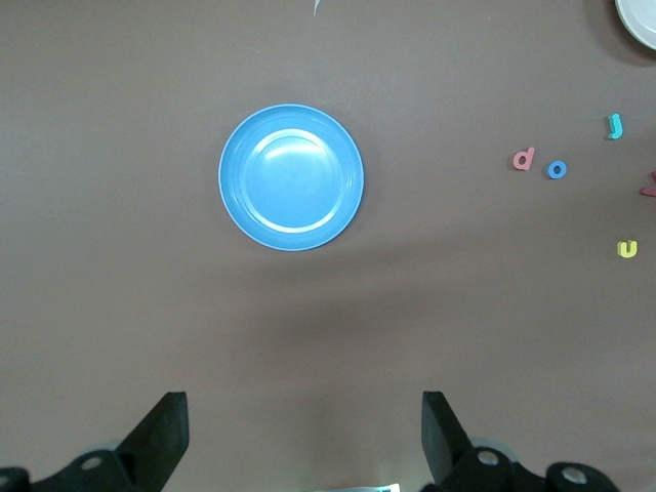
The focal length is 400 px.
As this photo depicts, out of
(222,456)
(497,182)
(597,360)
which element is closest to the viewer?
(497,182)

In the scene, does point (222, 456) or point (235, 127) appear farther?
point (222, 456)

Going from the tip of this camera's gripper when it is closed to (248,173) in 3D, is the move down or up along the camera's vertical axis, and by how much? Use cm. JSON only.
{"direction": "up", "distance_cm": 17.0}

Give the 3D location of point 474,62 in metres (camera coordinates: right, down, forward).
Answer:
(0.191, -0.253, 0.528)

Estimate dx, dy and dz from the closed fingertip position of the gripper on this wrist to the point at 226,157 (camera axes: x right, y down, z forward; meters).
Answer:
(-0.132, -0.189, 0.373)

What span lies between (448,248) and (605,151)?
0.25 meters

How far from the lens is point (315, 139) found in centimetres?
54.7

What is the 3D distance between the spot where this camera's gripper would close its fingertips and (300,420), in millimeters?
525

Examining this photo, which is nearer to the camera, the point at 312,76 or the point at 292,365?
the point at 312,76

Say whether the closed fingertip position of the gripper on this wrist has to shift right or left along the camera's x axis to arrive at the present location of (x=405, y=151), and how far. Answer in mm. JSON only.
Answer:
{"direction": "right", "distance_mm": 114}

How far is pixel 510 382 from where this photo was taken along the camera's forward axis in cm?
62.3

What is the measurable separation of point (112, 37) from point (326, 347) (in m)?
0.53

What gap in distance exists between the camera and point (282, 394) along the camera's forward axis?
0.63m

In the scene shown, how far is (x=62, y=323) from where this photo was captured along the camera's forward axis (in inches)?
24.08

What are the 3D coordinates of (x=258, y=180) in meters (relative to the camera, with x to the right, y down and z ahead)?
(-0.102, -0.098, 0.559)

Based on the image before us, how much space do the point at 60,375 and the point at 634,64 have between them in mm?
956

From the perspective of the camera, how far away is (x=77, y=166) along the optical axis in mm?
561

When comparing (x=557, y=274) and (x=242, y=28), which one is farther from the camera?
(x=557, y=274)

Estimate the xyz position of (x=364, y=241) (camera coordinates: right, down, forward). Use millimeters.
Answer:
(48, -13, 580)

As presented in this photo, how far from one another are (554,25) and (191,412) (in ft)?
2.54

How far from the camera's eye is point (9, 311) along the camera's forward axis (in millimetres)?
608

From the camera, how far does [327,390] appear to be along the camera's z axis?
630 mm

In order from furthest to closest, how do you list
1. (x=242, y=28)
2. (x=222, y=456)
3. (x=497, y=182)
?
1. (x=222, y=456)
2. (x=497, y=182)
3. (x=242, y=28)

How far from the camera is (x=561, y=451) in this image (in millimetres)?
648

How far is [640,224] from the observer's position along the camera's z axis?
0.57m

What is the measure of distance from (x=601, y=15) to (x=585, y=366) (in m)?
0.50

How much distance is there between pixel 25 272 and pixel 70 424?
0.858 feet
